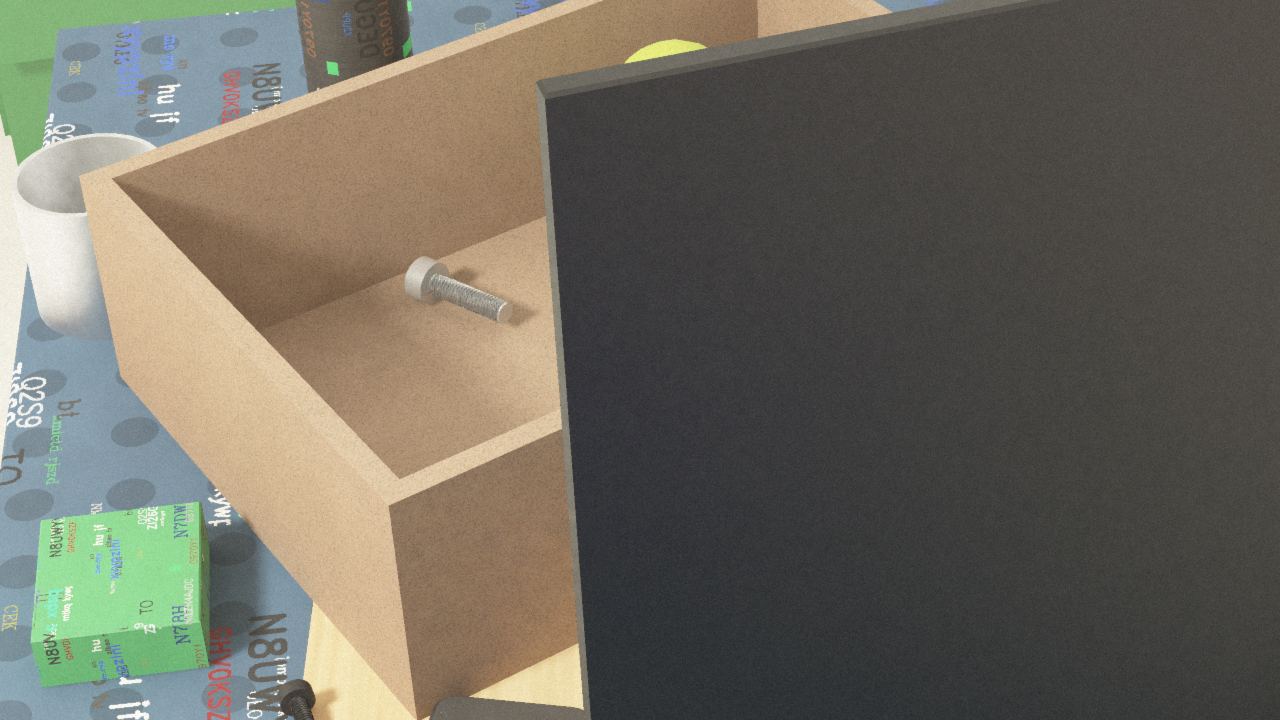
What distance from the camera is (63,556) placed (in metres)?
1.12

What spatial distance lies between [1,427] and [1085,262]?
1.92 m

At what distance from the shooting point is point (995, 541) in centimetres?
68.2

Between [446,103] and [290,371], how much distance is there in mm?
263

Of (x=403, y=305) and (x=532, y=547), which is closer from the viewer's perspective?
(x=532, y=547)

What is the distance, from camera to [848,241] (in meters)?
0.61

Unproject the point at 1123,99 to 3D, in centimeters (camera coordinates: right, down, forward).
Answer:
(11.6, -6.3, 60.8)

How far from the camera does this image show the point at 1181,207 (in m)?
0.63

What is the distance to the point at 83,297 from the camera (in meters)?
1.28

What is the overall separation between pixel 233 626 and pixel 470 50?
13.06 inches

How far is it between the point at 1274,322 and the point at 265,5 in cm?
208.6

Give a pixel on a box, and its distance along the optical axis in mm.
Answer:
[122,594], 1102 mm

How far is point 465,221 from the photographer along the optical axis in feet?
4.39

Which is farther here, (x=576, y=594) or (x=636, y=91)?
(x=576, y=594)

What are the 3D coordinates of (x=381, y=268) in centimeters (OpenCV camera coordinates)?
(-13.5, -4.8, 132.0)

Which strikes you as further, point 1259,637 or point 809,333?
point 1259,637

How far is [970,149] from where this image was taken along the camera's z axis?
60.3 centimetres

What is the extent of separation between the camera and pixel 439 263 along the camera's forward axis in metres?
1.30
